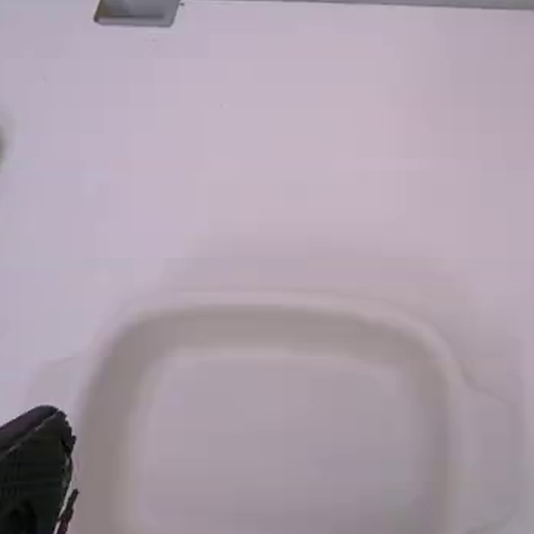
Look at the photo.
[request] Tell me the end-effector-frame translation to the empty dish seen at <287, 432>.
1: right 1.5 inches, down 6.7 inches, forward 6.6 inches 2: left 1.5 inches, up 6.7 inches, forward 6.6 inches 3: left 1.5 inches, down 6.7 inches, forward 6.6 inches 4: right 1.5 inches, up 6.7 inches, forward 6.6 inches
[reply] 3
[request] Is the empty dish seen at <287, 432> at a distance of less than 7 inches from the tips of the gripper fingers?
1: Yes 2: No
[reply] 2
